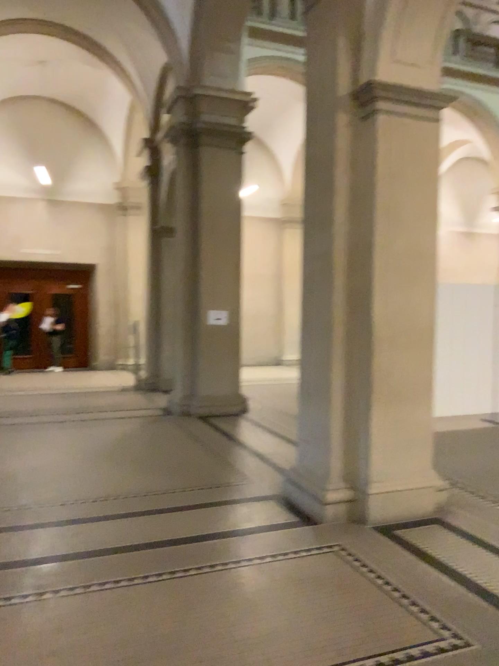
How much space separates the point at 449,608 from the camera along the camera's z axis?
9.41ft

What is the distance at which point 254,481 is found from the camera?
4.92m

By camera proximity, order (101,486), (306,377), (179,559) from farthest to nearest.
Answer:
(101,486), (306,377), (179,559)

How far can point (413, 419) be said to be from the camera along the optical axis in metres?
4.24

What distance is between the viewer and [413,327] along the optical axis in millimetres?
4207

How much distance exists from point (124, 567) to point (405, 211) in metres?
3.09

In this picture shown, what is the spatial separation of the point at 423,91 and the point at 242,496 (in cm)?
342

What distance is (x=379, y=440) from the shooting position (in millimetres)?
4121

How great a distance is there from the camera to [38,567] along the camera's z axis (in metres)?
3.30

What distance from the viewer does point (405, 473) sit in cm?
422

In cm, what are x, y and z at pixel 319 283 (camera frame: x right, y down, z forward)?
(52, -36, 420)

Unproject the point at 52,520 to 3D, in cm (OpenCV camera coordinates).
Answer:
(-143, 137, 402)

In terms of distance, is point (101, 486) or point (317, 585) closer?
point (317, 585)

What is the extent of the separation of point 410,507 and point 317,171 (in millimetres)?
2613

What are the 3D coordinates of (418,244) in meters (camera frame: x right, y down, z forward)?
(1.26, -0.65, 4.18)

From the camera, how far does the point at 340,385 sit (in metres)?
4.15

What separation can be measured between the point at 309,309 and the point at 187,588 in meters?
2.14

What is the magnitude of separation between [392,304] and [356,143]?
3.97 ft

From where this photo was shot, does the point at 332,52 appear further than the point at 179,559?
Yes

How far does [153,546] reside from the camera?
3596 millimetres

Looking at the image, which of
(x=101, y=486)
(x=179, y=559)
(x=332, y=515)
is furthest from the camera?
(x=101, y=486)

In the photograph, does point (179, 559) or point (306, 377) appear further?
point (306, 377)

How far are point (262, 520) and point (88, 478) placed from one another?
178 cm
